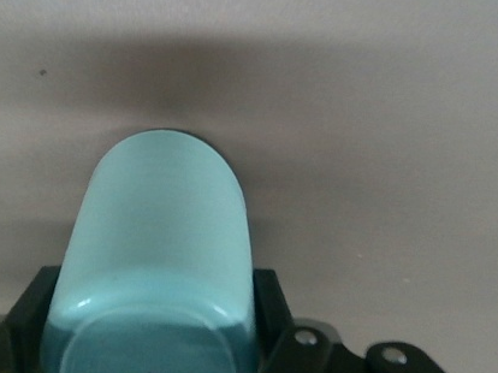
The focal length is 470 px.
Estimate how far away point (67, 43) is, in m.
0.180
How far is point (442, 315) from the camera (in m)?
0.213
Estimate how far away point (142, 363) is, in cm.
11.9
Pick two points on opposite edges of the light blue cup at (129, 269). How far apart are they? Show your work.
True size ≈ 5.5 cm
Edges: (61, 269), (252, 269)
Apparent size = 252 - 61 = 191 px
